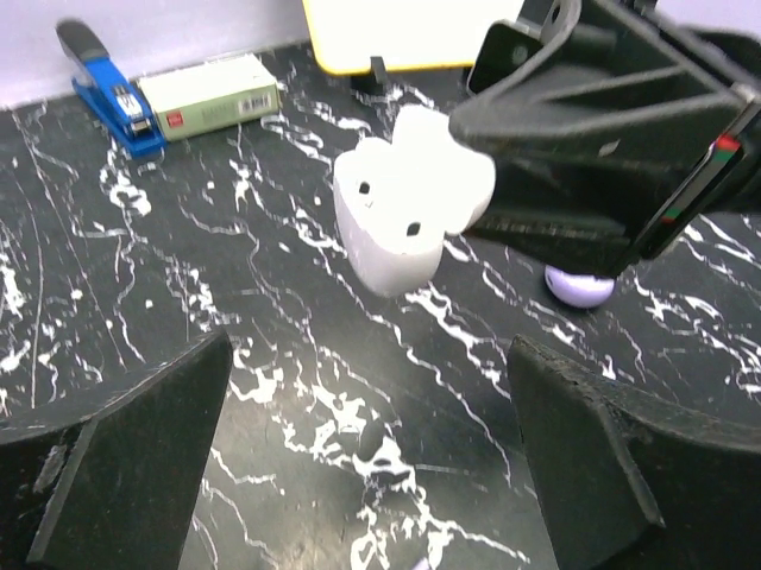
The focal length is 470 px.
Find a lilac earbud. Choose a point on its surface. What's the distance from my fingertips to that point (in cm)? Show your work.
Where the fingertips would meet: at (366, 347), depth ≈ 14.9 cm
Lilac earbud: at (583, 291), depth ≈ 33.3 cm
Forward = object depth − fingertip depth = 33.3 − 14.9 = 18.4 cm
Right of the fingertips ≈ 15.3 cm
Down from the fingertips ≈ -1.6 cm
Distance = √(forward² + right² + down²) = √(18.4² + 15.3² + (-1.6)²) = 24.0 cm
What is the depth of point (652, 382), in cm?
31.0
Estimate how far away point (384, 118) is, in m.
0.48
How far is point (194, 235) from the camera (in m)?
0.35
